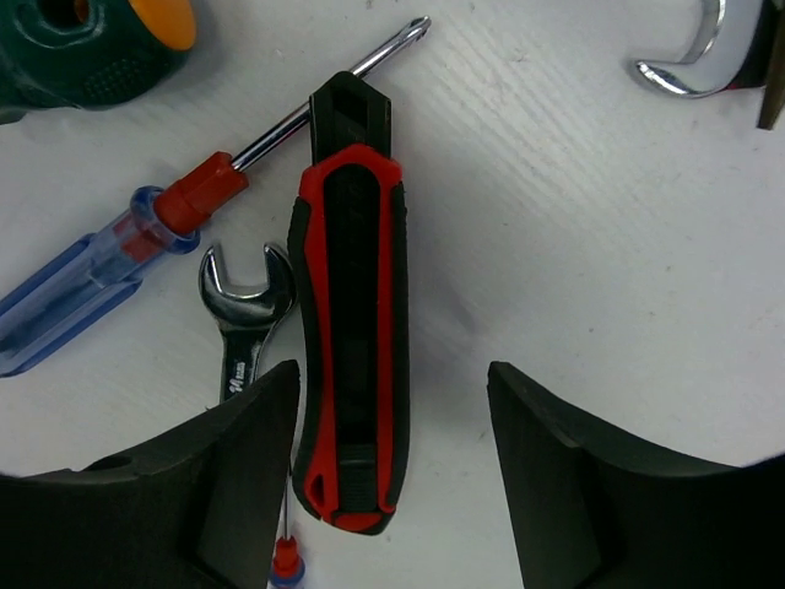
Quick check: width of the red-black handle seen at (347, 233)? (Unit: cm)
about 3.0 centimeters
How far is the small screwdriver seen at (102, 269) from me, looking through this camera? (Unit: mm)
about 130 millimeters
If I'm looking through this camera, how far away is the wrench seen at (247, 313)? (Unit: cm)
about 14.9 centimeters
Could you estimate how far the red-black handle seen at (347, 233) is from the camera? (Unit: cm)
about 12.9 centimeters
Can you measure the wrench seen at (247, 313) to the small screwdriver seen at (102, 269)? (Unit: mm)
about 41 millimeters
